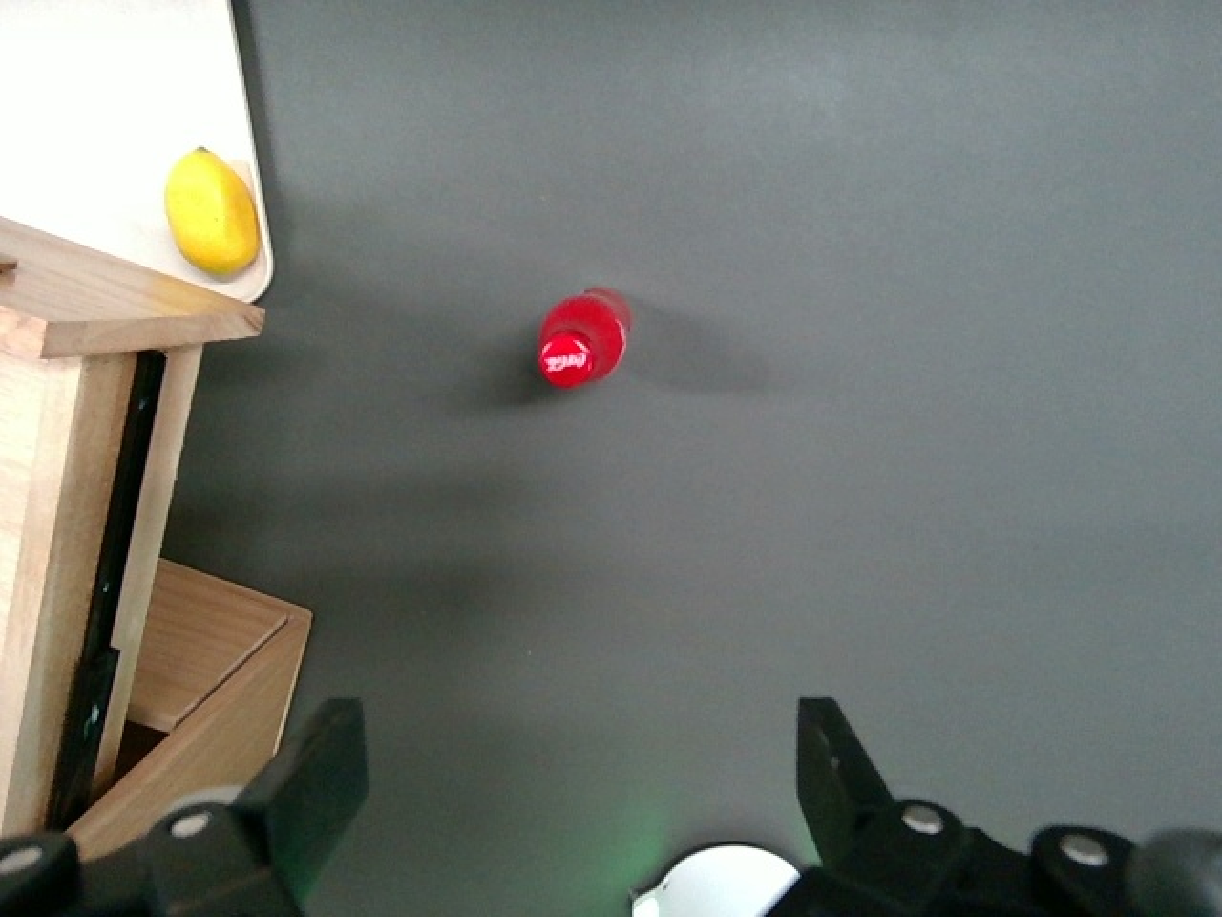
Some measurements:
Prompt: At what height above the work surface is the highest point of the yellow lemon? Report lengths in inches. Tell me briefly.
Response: It reaches 2 inches.

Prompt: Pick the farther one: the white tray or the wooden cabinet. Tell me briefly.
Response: My answer is the white tray.

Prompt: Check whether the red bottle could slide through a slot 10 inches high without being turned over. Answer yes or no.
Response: Yes.

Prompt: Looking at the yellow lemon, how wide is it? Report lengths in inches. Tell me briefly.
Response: Around 2 inches across.

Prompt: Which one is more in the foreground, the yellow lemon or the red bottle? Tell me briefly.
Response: The red bottle is nearer the lens.

